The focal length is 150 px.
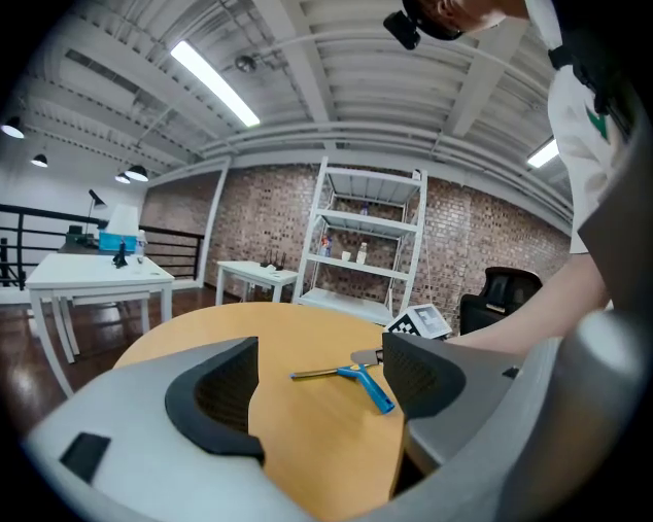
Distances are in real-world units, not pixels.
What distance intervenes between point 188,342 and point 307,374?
350 mm

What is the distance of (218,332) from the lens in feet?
1.406

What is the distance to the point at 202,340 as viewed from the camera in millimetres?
359

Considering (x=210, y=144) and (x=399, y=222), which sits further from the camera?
(x=210, y=144)

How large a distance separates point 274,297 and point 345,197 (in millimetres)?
1527

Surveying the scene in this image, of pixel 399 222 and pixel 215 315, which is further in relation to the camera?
pixel 399 222

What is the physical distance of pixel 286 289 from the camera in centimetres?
215.6

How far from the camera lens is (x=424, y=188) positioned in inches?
46.59

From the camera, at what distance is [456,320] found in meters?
1.672

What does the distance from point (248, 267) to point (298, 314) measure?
1.181 m

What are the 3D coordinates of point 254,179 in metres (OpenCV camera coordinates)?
(-1.257, -1.436, 2.405)

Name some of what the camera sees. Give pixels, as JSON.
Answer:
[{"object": "squeegee", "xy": [351, 374]}]

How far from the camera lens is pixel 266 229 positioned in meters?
2.320

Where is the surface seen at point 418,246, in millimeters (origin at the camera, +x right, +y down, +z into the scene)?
(771, -120, 1188)

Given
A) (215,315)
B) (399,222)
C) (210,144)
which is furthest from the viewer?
(210,144)

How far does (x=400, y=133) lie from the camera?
1.638 meters

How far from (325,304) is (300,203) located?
152.5cm

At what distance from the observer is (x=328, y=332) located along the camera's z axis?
2.109 feet
